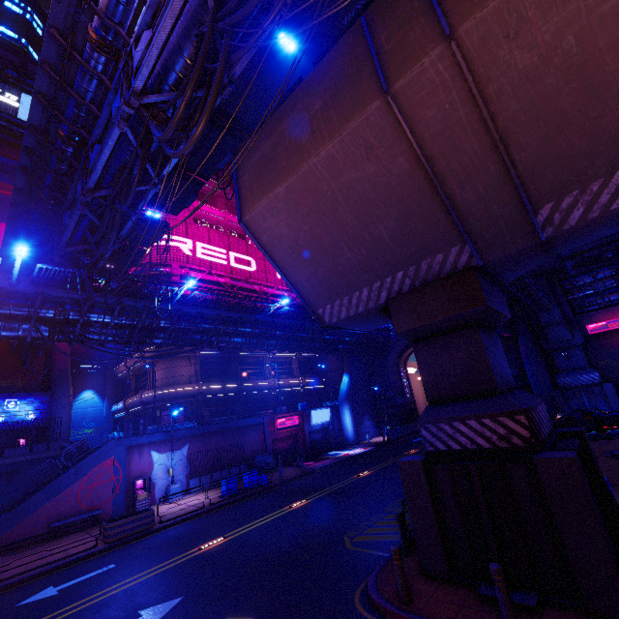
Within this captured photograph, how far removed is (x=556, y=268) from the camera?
88.2ft

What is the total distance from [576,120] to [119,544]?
22.3 metres

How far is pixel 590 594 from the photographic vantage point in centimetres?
584

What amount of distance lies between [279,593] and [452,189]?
38.4 ft

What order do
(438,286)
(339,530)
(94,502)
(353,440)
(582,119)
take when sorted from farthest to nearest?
(353,440) > (94,502) > (339,530) > (438,286) > (582,119)

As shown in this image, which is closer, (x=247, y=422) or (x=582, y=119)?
(x=582, y=119)

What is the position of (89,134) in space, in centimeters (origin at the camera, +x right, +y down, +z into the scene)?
(-1060, -841, 1491)

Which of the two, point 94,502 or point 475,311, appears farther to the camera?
point 94,502

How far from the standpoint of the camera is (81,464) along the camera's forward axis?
19406 mm

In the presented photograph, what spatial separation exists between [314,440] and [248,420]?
1002cm

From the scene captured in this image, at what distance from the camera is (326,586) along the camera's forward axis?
851 cm

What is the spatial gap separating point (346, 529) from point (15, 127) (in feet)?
166

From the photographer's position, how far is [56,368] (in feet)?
103

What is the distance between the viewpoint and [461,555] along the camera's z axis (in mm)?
7496

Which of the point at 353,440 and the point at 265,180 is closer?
the point at 265,180

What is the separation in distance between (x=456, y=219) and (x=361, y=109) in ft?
11.7

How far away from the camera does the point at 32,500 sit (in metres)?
17.4

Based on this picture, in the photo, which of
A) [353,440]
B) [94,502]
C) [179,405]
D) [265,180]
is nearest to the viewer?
[265,180]

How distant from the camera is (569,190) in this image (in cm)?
676

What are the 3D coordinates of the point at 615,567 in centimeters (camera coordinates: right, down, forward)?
(561, 472, 567)

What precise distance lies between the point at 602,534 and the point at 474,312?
498cm

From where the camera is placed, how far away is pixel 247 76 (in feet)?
46.0

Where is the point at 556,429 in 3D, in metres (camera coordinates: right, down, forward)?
(7.45, 3.63, 9.34)
